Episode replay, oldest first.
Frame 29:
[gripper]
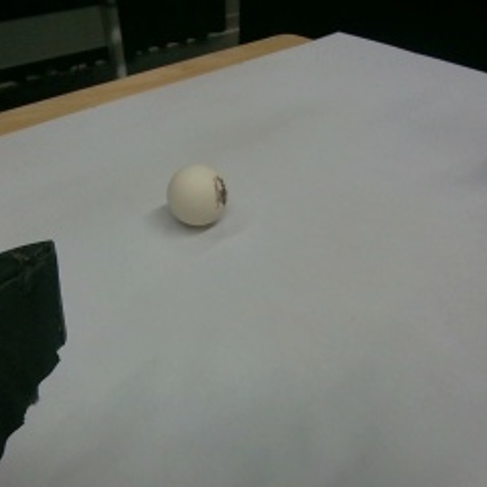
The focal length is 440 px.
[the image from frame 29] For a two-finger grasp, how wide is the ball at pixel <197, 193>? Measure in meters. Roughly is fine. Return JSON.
{"value_m": 0.04}

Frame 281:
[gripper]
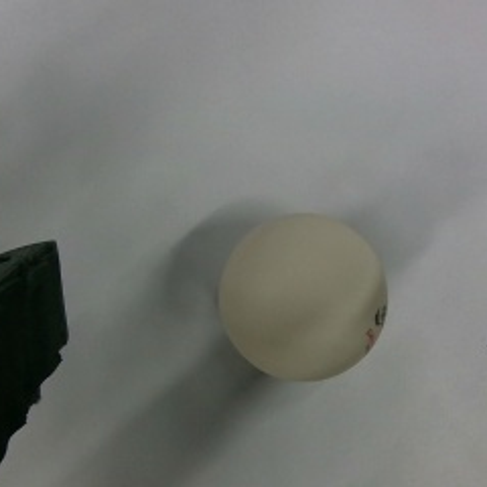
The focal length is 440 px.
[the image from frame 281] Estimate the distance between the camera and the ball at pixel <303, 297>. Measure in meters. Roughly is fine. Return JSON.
{"value_m": 0.09}

